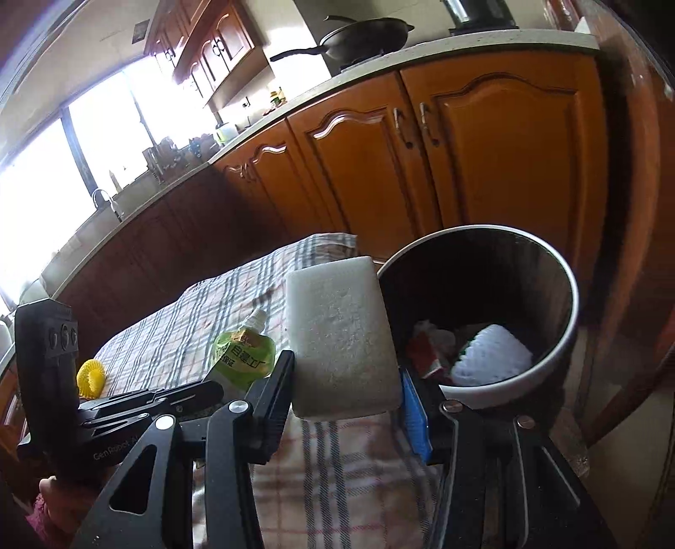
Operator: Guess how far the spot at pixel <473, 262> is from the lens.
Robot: About 28.5 centimetres.
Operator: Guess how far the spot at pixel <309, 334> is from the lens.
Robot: About 11.9 centimetres.
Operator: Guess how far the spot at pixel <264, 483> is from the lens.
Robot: About 15.4 centimetres.
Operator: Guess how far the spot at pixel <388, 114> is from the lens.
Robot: About 53.6 centimetres.
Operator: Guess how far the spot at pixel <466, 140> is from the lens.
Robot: About 46.6 centimetres.
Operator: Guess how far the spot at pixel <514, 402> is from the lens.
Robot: About 14.1 centimetres.
